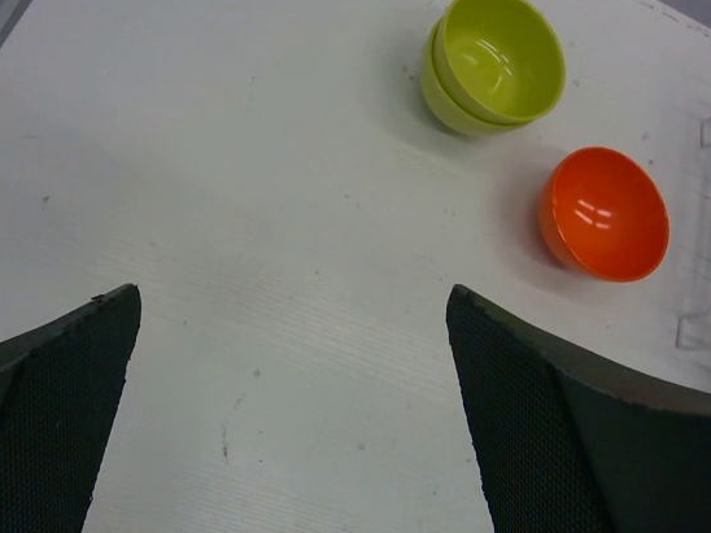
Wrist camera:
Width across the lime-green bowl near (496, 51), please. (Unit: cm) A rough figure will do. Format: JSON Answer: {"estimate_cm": 11}
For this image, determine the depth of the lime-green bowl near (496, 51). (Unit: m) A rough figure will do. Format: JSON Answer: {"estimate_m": 0.44}
